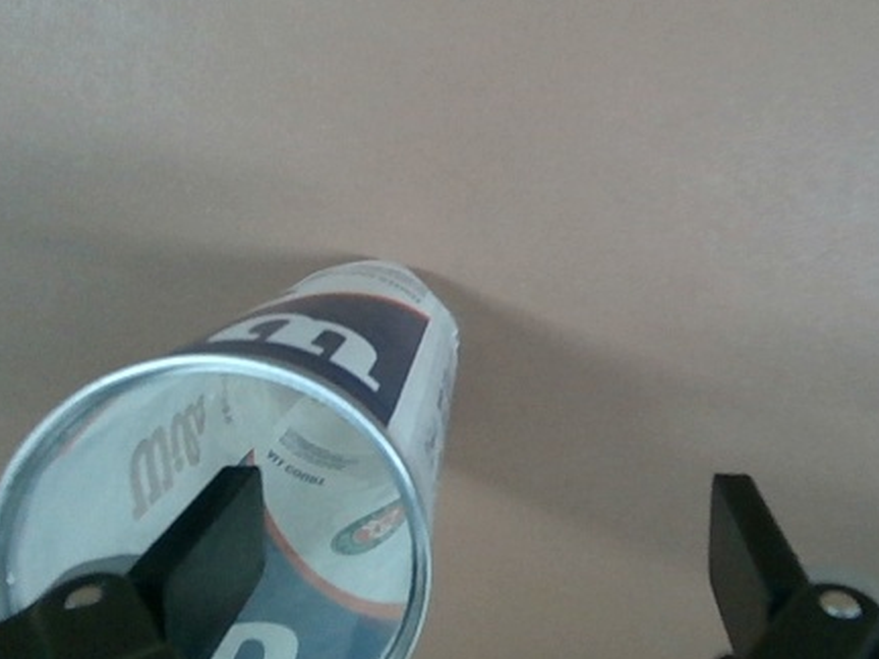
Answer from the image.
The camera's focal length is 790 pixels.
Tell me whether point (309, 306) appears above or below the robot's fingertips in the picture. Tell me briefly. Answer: Point (309, 306) appears above the robot's fingertips in the picture.
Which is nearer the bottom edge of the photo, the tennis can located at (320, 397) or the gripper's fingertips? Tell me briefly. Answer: The gripper's fingertips are closer to the bottom edge than the tennis can located at (320, 397).
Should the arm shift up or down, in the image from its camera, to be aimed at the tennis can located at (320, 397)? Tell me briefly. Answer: Shift up, then it points at the tennis can located at (320, 397).
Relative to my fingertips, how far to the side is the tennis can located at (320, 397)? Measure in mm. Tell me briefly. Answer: Best guess: 29 mm to the left.
